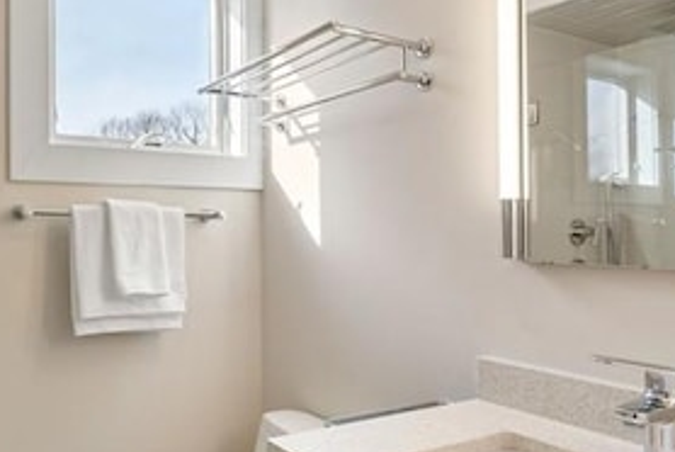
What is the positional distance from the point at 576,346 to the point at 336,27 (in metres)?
0.82

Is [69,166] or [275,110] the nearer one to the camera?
[69,166]

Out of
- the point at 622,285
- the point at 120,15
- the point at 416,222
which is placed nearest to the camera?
the point at 622,285

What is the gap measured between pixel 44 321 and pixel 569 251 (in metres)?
1.32

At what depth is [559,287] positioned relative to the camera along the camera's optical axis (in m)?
1.29

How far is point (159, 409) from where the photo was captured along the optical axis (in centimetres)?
181

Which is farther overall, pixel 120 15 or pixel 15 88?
pixel 120 15

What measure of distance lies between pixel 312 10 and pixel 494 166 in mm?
825

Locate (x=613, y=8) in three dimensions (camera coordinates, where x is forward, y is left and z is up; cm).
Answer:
(122, -45, 38)

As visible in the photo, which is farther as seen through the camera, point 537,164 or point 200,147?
point 200,147

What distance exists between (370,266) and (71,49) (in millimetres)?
1100

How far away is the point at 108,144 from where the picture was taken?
1741 mm

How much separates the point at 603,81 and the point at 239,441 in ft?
4.84

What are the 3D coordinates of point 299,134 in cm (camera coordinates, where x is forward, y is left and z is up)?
(191, 14, 28)

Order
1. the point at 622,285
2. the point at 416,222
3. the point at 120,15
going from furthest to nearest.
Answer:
the point at 120,15 → the point at 416,222 → the point at 622,285

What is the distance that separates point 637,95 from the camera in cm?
119

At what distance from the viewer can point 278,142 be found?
2.01m

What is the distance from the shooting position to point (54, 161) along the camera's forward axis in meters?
1.61

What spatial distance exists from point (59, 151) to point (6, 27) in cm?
37

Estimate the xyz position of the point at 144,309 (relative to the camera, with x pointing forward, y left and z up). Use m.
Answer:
(1.69, 0.57, -0.24)

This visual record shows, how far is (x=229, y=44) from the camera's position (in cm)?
207

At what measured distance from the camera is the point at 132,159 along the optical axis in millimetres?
1767

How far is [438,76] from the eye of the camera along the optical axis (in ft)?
4.96
